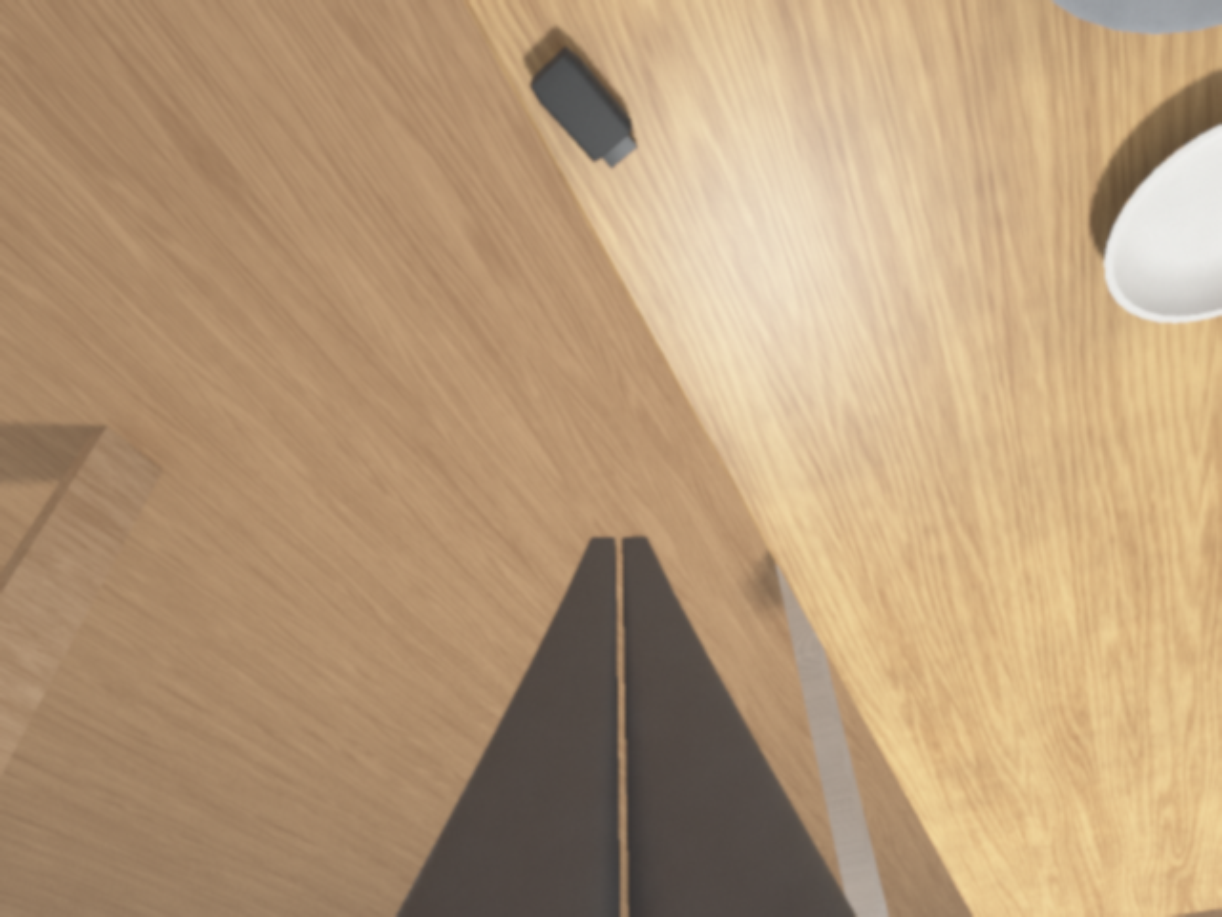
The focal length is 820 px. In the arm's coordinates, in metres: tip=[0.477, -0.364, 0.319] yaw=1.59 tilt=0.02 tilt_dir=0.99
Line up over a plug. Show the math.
Plug: pixel (585, 107)
Where the gripper would land: (601, 44)
Gap right in the picture ≈ -0.006 m
Gap up in the picture ≈ -0.017 m
Picture right, in the arm's axes = (cos(yaw), sin(yaw)) = (cos(1.59), sin(1.59)) = (-0.019, 1.000)
Picture up, in the arm's axes = (-sin(yaw), cos(yaw)) = (-1.000, -0.019)
Move = gap right × picture right + gap up × picture up = -0.006 × (-0.019, 1.000) + (-0.017) × (-1.000, -0.019) = (0.017, -0.006) m
New position = tip + move = (0.477, -0.364) + (0.017, -0.006) = (0.494, -0.370) m
Distance to move = √(0.017² + (-0.006)²) = 0.018 m
Lined up before moving (within 0.02 m)? 0.018 < 0.02, so yes
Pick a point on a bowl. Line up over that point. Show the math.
Bowl: pixel (1173, 237)
Where the gripper would land: (601, 44)
Gap right in the picture ≈ 0.235 m
Gap up in the picture ≈ -0.079 m
Picture right, in the arm's axes = (cos(yaw), sin(yaw)) = (cos(1.59), sin(1.59)) = (-0.019, 1.000)
Picture up, in the arm's axes = (-sin(yaw), cos(yaw)) = (-1.000, -0.019)
Move = gap right × picture right + gap up × picture up = 0.235 × (-0.019, 1.000) + (-0.079) × (-1.000, -0.019) = (0.075, 0.237) m
New position = tip + move = (0.477, -0.364) + (0.075, 0.237) = (0.552, -0.127) m
Distance to move = √(0.075² + 0.237²) = 0.249 m
Lined up before moving (within 0.02 m)? 0.249 ≥ 0.02, so no
